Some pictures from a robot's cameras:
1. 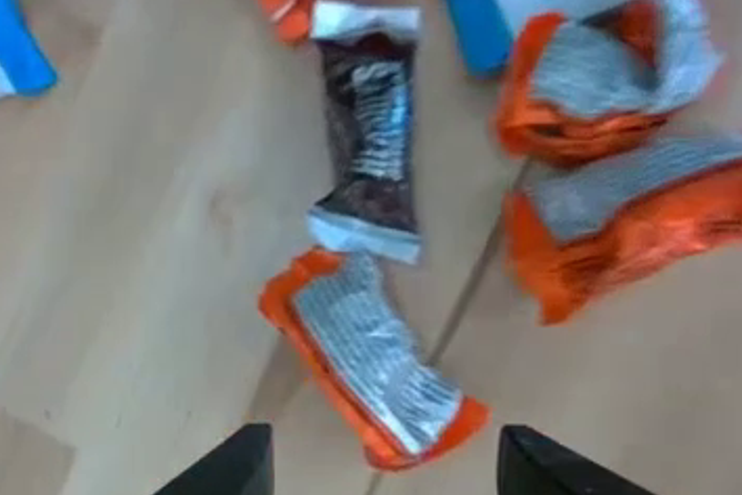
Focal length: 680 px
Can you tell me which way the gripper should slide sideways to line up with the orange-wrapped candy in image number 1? Right
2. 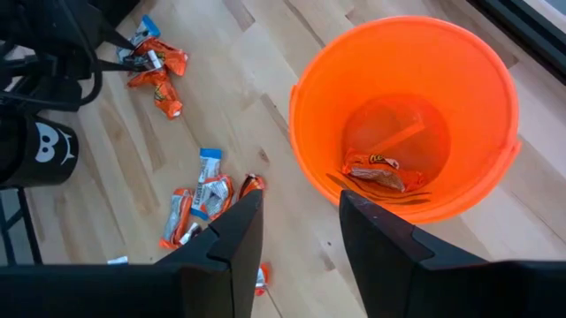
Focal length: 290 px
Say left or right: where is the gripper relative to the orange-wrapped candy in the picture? Left
